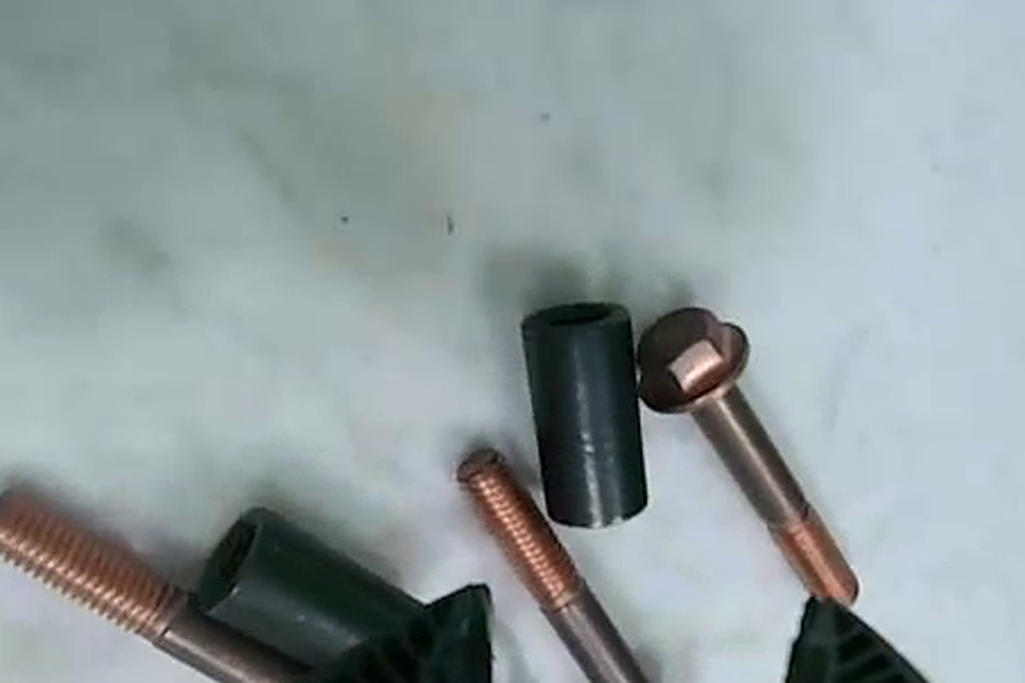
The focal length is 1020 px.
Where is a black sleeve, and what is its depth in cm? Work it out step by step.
Pixel: (582, 415)
Endpoints: (574, 303), (596, 528)
Size in the image = sqrt((596 - 574)**2 + (528 - 303)**2) = 226 px
Physical size ~ 3.6 cm
Depth = focal length * physical size / size in the image = 1020 * 3.6 / 226 = 16.2 cm
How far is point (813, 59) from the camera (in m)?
0.17
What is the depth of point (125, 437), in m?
0.15
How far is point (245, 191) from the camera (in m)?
0.14
